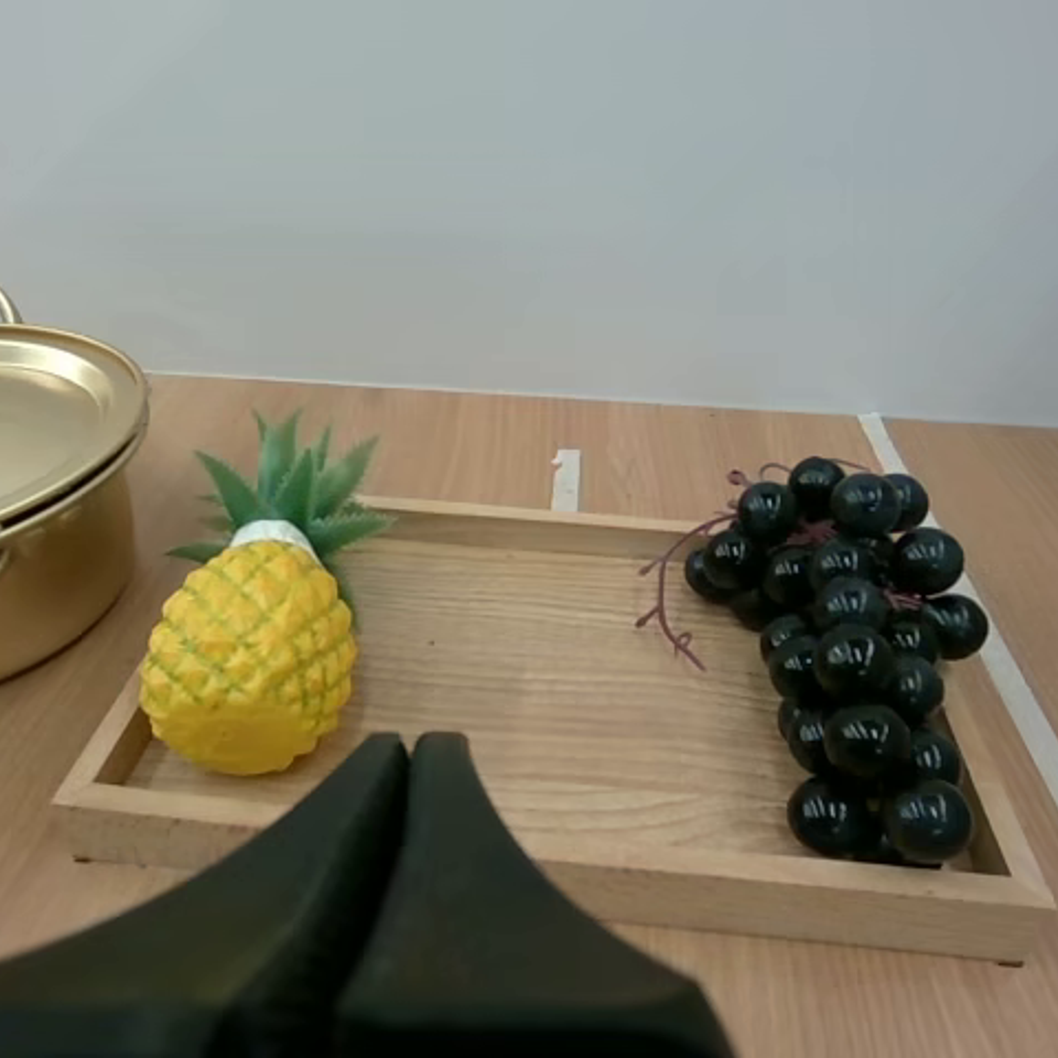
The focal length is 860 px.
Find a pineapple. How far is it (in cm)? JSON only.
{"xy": [247, 671], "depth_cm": 22.3}
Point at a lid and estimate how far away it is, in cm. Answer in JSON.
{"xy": [7, 413], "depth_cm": 30.5}
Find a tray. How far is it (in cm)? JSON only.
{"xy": [640, 770], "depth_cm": 26.3}
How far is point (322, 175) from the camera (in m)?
0.423
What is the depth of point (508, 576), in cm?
33.8
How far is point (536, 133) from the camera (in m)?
0.402
